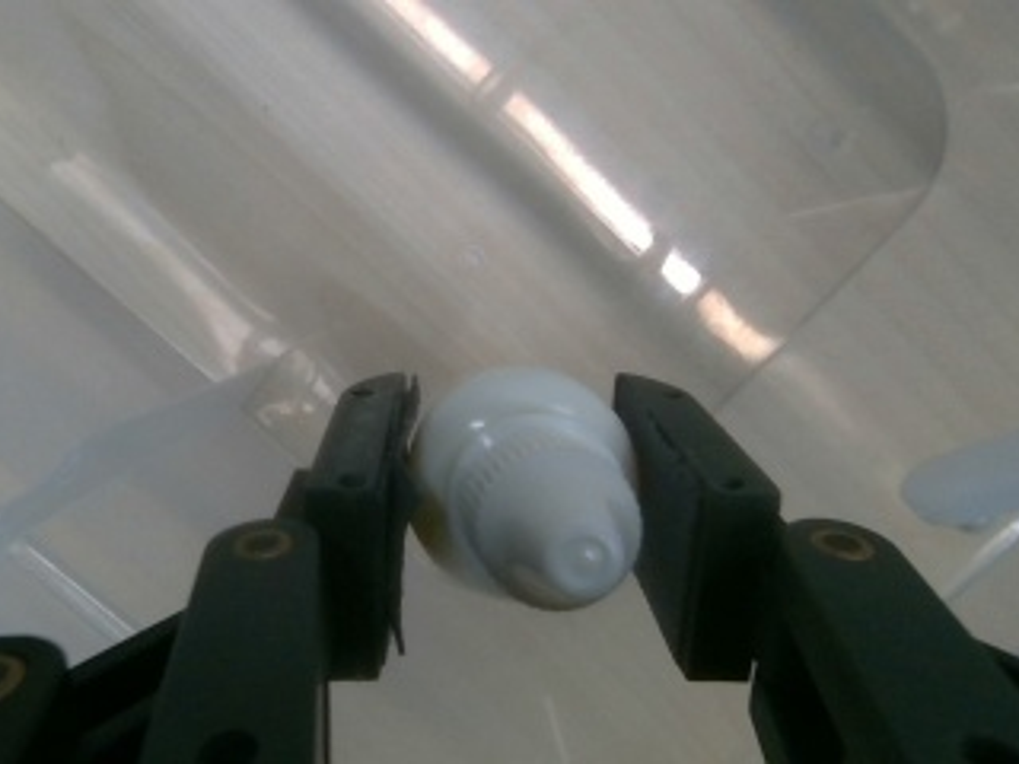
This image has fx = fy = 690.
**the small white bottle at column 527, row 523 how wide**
2.5 centimeters

